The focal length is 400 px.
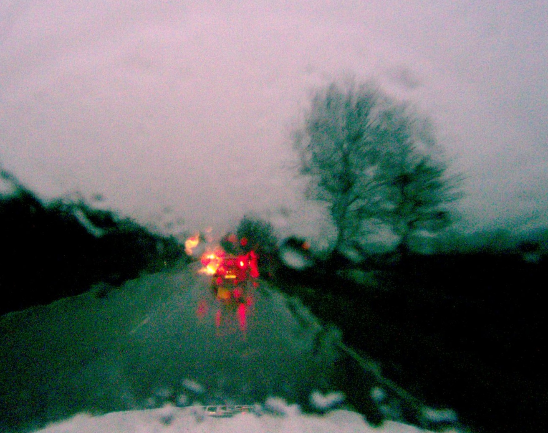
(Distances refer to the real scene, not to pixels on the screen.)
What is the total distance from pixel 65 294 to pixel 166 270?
29.6 m

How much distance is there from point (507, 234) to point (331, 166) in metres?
16.2

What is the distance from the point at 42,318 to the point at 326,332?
680 centimetres

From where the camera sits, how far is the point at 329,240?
2879 centimetres

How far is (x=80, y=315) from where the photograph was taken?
32.1 ft

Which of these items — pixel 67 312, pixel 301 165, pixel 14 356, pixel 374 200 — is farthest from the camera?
pixel 374 200

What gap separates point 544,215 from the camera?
10049mm

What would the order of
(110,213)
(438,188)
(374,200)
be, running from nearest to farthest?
(438,188), (374,200), (110,213)

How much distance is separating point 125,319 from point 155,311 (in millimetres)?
1280

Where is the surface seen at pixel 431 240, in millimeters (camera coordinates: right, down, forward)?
(5153, 857, 14387)

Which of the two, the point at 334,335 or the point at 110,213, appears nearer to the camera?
the point at 334,335

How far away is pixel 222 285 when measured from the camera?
18323 millimetres

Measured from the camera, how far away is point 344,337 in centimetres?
741

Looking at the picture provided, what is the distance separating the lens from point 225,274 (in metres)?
18.3

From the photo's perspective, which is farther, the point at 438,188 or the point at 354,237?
the point at 354,237

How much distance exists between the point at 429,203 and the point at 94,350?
15.9 metres

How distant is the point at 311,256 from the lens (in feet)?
109

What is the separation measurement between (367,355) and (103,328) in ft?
17.9

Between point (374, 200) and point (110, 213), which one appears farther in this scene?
point (110, 213)

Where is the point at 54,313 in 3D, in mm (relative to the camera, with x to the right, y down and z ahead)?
(-5960, 2569, 10079)

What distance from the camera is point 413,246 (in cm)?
1856

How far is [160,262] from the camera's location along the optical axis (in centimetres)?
4373

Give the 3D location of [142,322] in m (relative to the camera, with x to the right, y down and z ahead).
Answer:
(-3.04, 2.38, 8.76)
